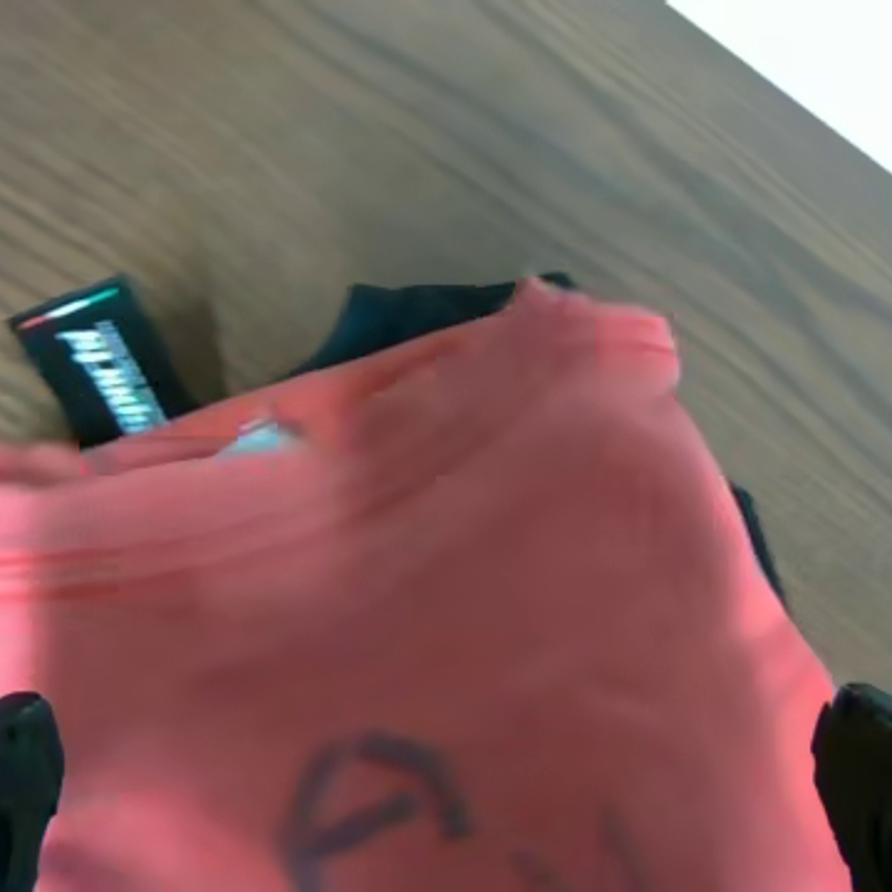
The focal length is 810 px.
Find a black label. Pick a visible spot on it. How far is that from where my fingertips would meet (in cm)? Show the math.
Where the fingertips would meet: at (434, 732), depth: about 9.5 cm
Black label: at (102, 370), depth: about 24.2 cm
Forward = object depth - fingertip depth = 24.2 - 9.5 = 14.7 cm
Right of the fingertips: about -10.2 cm
Down from the fingertips: about -5.7 cm
Straight-line distance = sqrt(forward^2 + right^2 + down^2) = sqrt(14.7^2 + (-10.2)^2 + (-5.7)^2) = 18.8 cm
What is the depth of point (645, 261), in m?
0.321
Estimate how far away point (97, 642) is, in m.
0.177
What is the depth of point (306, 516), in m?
0.192
